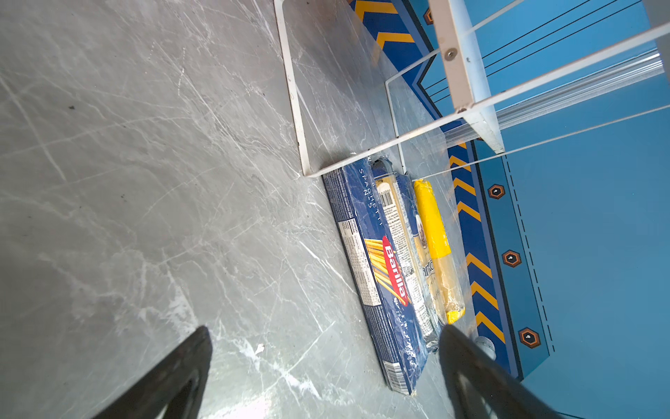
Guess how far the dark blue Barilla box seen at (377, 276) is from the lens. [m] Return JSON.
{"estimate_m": 0.269}

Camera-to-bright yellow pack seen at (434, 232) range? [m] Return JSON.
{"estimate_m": 0.465}

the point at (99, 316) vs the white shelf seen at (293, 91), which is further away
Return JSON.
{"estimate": "white shelf seen at (293, 91)"}

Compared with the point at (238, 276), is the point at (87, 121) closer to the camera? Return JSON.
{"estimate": true}

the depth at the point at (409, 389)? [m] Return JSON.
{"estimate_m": 0.278}

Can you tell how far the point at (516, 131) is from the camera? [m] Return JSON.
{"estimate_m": 0.751}

